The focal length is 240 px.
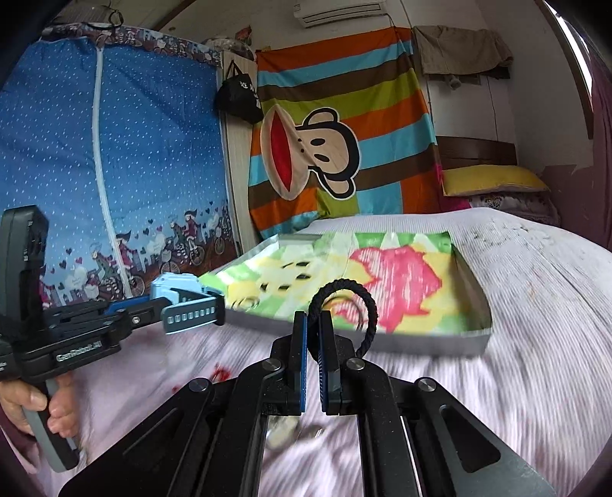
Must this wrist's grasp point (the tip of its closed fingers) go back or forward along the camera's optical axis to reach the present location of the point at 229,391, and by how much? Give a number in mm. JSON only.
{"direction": "back", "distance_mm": 62}

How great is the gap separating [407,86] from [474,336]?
5.605ft

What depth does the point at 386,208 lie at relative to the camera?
138.0 centimetres

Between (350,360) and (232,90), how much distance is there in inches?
55.36

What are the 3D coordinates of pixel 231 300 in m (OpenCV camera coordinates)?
(-0.107, 0.060, 0.316)

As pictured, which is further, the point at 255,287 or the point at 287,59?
the point at 287,59

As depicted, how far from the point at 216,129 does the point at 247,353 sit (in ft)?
4.270

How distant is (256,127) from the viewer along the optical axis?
1.431m

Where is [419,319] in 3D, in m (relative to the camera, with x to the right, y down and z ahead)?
(0.129, 0.070, 0.243)

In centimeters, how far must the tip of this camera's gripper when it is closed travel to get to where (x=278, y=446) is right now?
10.8

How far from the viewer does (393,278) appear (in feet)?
1.090

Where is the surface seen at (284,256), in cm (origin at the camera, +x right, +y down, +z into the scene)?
(-4.4, -0.3, 44.6)

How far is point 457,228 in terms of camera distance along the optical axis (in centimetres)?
42.3

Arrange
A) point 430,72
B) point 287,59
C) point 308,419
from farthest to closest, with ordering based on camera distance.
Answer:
point 287,59 > point 430,72 > point 308,419

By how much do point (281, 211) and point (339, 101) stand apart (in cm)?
92.4

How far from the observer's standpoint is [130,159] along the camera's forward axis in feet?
2.214

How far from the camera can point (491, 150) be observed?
1.153m

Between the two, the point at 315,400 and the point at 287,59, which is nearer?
the point at 315,400

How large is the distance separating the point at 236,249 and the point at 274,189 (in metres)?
0.444

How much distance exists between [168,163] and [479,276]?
1130mm

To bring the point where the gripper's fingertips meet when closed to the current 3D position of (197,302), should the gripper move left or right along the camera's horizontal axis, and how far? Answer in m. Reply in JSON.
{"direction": "left", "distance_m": 0.077}

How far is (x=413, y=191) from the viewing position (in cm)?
129.2

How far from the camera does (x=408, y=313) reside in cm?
25.7

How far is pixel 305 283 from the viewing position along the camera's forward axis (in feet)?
1.149

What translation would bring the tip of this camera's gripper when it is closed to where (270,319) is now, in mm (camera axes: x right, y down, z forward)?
(-39, 26, 103)

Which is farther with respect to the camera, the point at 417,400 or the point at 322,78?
the point at 322,78

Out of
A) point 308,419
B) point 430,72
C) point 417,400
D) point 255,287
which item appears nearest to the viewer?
point 417,400
